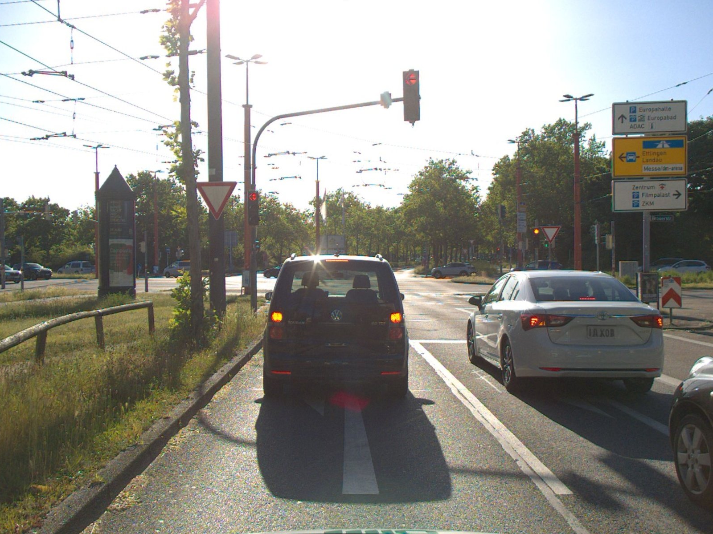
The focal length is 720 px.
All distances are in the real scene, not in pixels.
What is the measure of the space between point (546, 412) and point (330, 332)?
2.46 m

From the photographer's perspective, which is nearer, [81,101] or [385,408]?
[385,408]

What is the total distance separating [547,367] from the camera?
823cm

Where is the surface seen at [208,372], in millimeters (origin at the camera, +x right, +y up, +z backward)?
(-1893, -1287, -9194)

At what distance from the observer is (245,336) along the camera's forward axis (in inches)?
527

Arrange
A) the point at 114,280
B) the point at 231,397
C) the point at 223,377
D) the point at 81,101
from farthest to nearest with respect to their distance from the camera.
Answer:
1. the point at 114,280
2. the point at 81,101
3. the point at 223,377
4. the point at 231,397

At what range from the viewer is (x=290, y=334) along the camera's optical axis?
26.4 ft

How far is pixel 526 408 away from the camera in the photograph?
781 centimetres

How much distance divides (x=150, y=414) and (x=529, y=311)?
448 centimetres

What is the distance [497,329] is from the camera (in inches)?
386

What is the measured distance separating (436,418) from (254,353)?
510 centimetres

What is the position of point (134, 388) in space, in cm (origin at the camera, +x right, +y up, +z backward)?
(-236, -123, -762)

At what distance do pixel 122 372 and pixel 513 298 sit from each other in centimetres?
496

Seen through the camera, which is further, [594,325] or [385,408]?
[594,325]

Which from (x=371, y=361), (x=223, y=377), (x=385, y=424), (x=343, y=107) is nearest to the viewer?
(x=385, y=424)

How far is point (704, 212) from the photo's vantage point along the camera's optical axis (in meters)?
65.7

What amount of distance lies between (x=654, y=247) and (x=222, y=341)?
6785 centimetres

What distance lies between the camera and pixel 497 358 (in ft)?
33.1

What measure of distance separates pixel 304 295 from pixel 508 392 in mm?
2905

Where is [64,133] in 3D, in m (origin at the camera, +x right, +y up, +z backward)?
(-8.67, 3.79, -21.21)

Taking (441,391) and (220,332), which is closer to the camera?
(441,391)

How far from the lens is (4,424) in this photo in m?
5.08

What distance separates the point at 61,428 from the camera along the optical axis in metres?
5.89
